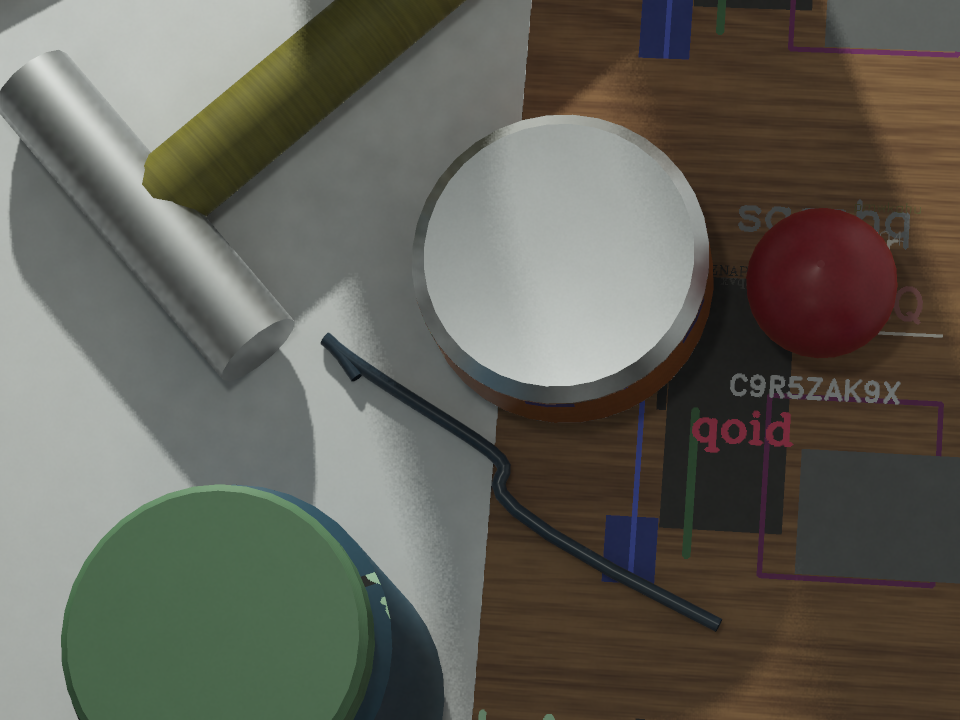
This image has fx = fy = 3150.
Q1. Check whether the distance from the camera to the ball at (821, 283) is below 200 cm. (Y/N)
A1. Y

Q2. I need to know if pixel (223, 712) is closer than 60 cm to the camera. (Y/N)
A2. N

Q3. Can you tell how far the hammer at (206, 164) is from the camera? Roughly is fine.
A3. 92 cm

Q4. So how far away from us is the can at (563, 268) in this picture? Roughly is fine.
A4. 89 cm

